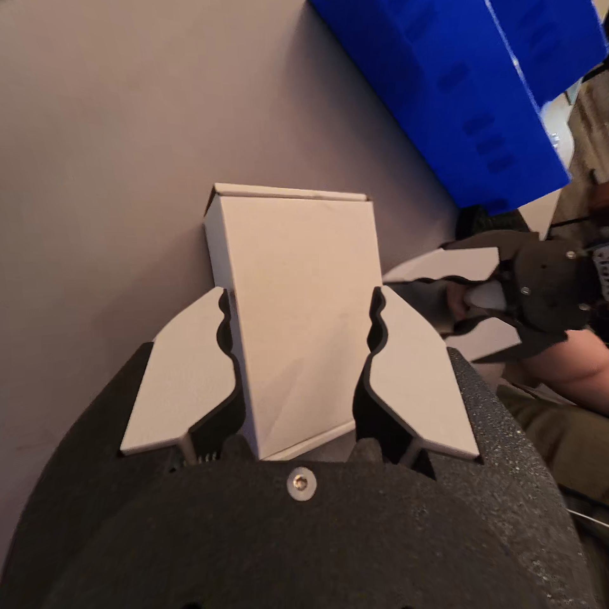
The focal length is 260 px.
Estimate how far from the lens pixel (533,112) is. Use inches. 8.0 in
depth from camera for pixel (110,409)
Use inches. 2.6 in
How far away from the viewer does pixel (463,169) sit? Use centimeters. 27.5 cm
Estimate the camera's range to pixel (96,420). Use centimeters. 6.4 cm
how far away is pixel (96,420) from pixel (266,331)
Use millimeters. 85 mm
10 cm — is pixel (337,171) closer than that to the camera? No
